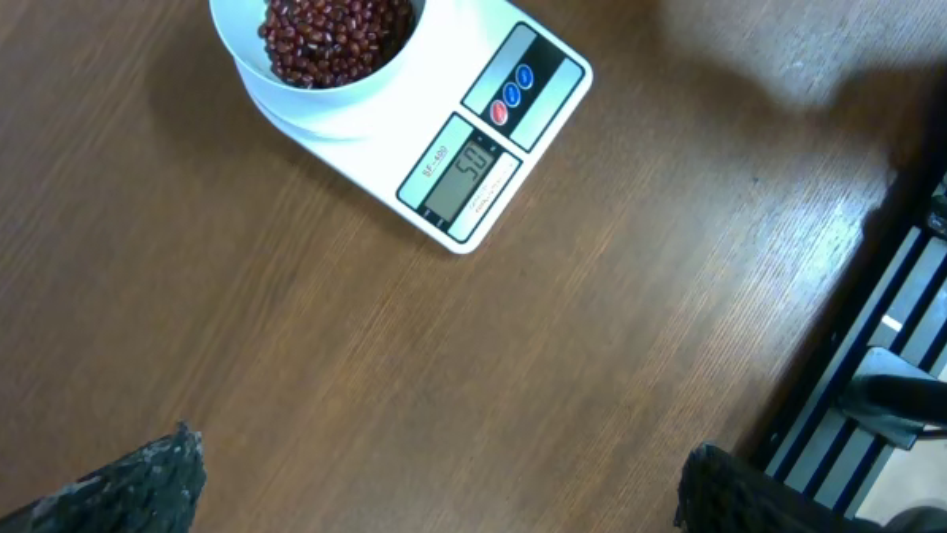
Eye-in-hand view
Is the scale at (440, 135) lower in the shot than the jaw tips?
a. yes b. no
b
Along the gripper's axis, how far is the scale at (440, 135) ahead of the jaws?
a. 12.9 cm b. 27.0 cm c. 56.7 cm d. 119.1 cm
b
